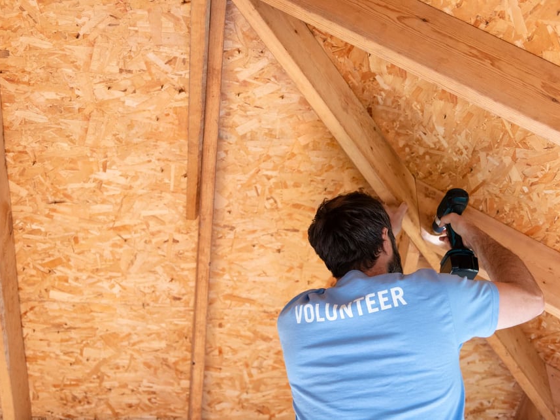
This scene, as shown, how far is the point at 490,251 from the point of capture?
7.14ft

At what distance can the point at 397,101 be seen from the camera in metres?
2.61

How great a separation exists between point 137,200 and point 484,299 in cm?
196

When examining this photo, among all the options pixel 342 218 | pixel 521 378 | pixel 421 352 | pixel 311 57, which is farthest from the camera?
pixel 521 378

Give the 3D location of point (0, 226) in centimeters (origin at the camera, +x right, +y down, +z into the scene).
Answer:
(-145, 9, 304)

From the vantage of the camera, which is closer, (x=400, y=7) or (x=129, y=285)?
(x=400, y=7)

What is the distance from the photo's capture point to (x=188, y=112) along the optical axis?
2808mm

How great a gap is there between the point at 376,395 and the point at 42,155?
2.13 meters

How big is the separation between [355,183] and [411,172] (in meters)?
0.32

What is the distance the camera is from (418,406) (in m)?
1.72

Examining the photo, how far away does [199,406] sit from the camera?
12.4 ft

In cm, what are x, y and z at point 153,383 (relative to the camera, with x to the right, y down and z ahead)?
(-81, 111, 375)

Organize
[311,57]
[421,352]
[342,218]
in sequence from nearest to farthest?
1. [421,352]
2. [342,218]
3. [311,57]

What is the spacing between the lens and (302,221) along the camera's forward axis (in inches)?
126

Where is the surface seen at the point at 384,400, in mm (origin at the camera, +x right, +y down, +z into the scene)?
(307, 558, 1730)

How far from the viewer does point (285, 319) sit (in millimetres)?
1984

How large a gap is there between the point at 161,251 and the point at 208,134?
84 centimetres

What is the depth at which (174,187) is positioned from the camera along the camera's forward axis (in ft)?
10.2

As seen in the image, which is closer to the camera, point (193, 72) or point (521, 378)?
point (193, 72)

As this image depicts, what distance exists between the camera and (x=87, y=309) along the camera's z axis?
348cm

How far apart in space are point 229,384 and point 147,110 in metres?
1.88

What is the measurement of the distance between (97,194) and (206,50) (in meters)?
1.05
